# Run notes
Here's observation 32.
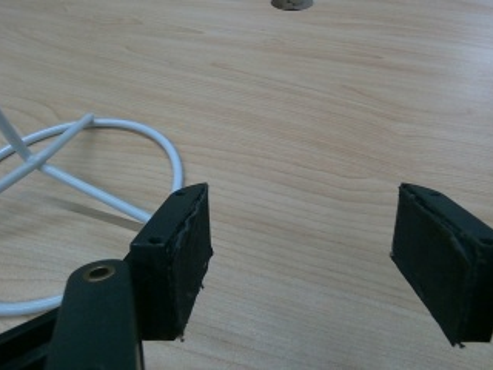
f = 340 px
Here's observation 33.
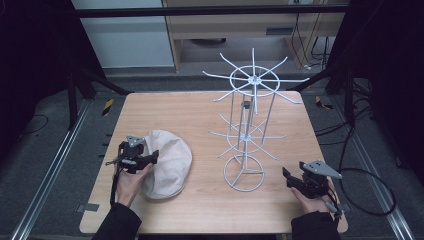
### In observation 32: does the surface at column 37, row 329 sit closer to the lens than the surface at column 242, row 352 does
Yes

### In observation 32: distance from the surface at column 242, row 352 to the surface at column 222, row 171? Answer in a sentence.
The estimated distance from the surface at column 222, row 171 to the surface at column 242, row 352 is 10.3cm.

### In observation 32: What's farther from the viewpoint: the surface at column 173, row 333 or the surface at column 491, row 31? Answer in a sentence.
Measured from the camera, the farther of the surface at column 173, row 333 and the surface at column 491, row 31 is the surface at column 491, row 31.

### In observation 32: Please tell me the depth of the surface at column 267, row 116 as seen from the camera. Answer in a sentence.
The surface at column 267, row 116 lies at roughly 23.9cm from the camera.

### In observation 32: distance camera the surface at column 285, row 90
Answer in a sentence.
The distance from the camera to the surface at column 285, row 90 is 25.8cm.

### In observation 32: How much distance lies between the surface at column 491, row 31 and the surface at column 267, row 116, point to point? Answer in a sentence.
Taking depth into account, the surface at column 491, row 31 and the surface at column 267, row 116 are 25.4cm apart.

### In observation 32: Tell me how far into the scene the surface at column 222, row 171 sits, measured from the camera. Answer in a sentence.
The surface at column 222, row 171 has a depth from the camera of 20.5cm.

